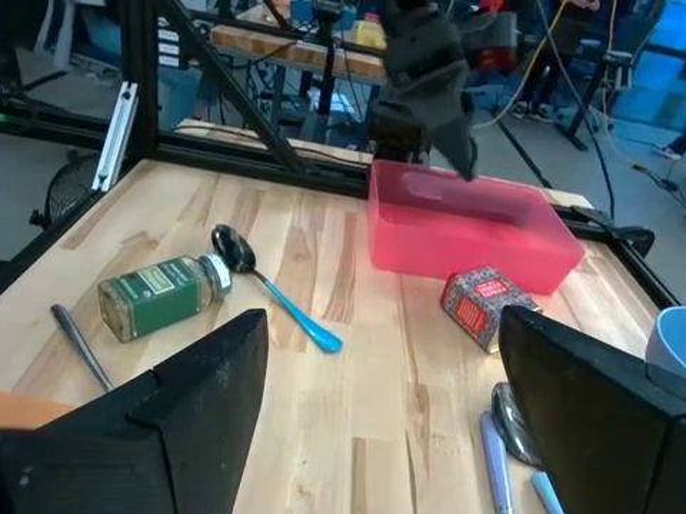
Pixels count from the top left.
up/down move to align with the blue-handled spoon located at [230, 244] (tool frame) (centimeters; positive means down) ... 10.8
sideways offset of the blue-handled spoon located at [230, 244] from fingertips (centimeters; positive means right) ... -13.8
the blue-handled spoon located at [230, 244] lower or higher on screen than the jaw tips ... higher
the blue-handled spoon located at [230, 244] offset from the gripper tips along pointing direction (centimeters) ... 36.7
